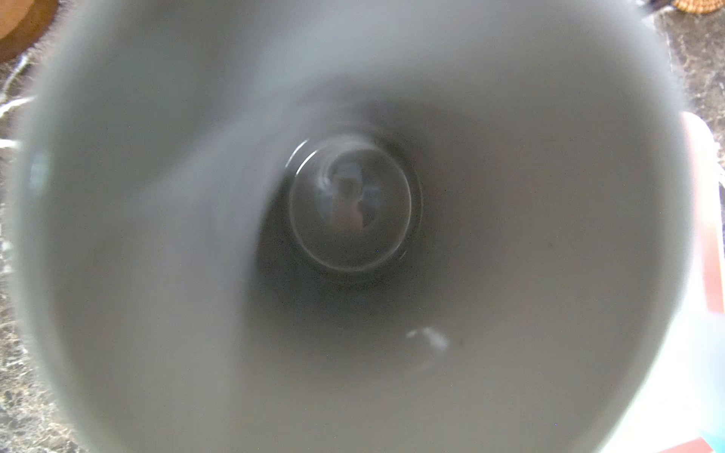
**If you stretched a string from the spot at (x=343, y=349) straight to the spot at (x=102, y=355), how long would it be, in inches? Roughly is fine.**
2 inches

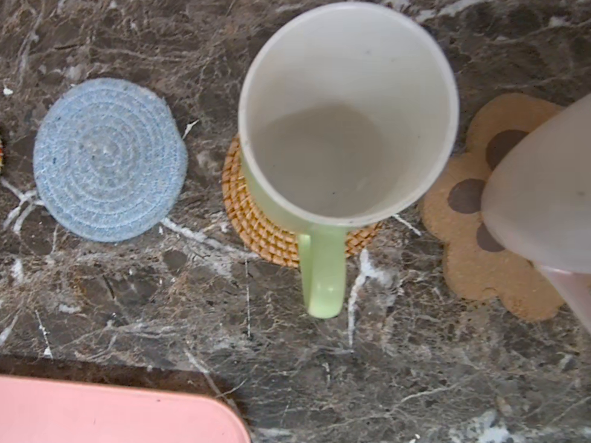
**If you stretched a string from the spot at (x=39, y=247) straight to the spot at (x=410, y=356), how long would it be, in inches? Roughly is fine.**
10 inches

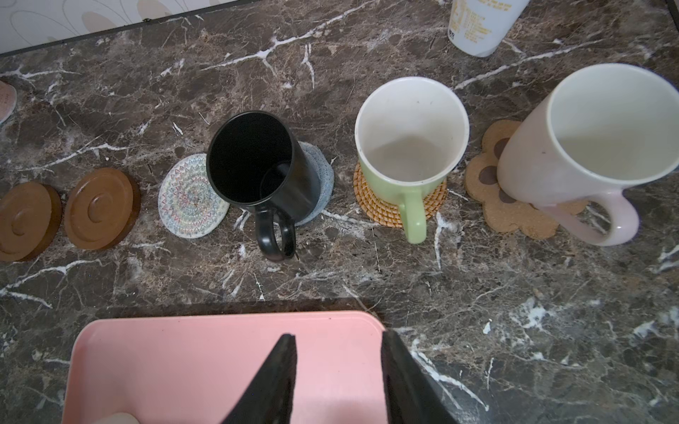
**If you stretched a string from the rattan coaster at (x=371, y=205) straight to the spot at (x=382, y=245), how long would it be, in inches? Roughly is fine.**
2 inches

